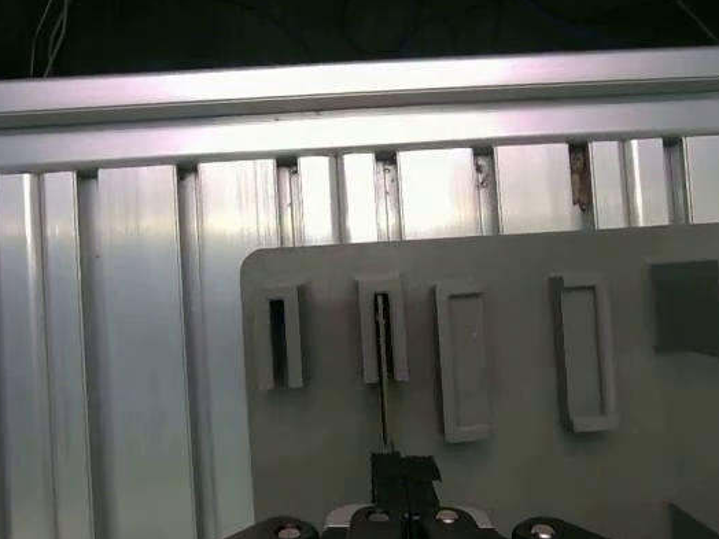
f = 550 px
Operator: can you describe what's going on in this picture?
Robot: a flat grey plate with a row of raised rectangular frames sits on a ridged silver metal surface. a dark gripper reaches in from the bottom edge, with a thin strip in front of it lined up with one of the slots. the area past the metal edge at the top is dark, with a few thin wires showing.
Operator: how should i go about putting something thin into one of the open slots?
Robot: line it up with the opening and ease it straight in so it doesn't catch on the raised rim.
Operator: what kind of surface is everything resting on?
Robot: it's a shiny silver metal surface with long grooves running along it.
Operator: Give an estimate of the distance between the grey holder plate located at (517,479) and the point located at (380,383). Give it in mm. Roughly is fine.
Robot: about 68 millimetres
